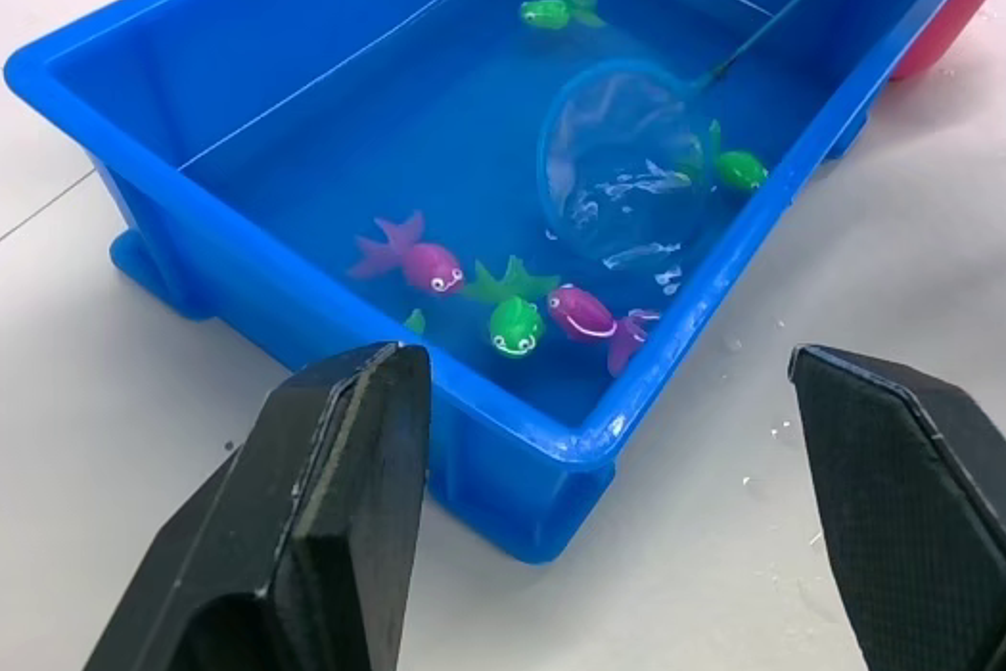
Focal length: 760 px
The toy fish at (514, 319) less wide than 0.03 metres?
yes

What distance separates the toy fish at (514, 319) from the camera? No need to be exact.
about 24 centimetres

